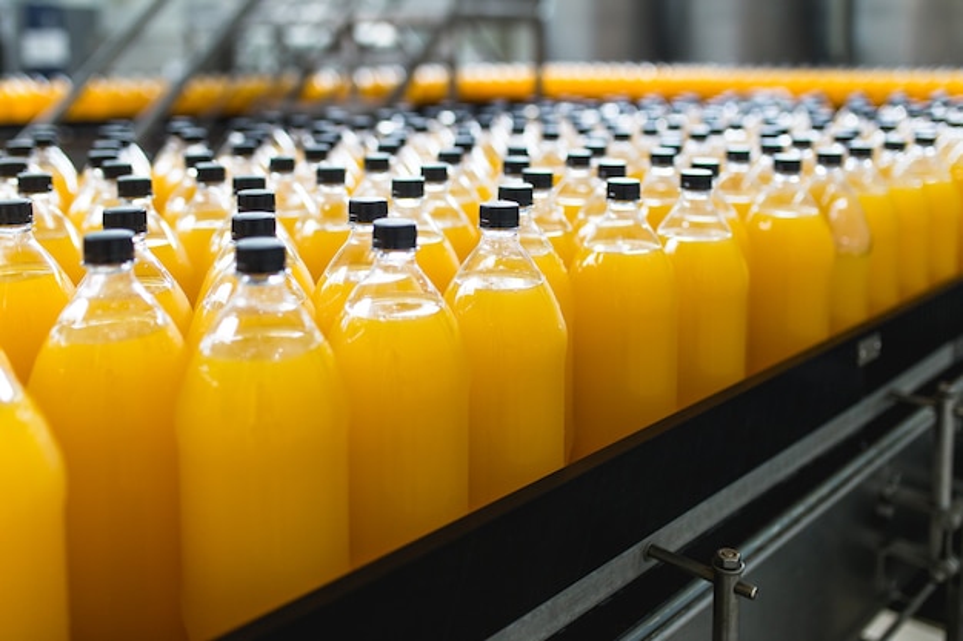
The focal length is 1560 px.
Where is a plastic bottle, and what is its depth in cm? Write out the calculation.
Location: (403, 397)
Endpoints: (397, 219), (406, 541)
Apparent span = √((406 − 397)² + (541 − 219)²) = 322 px
Actual span ≈ 21.5 cm
Distance from the camera = focal length × actual span ÷ apparent span = 1560 × 21.5 ÷ 322 = 104.2 cm
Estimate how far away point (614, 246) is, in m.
1.24
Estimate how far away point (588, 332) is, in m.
1.25
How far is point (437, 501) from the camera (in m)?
1.05
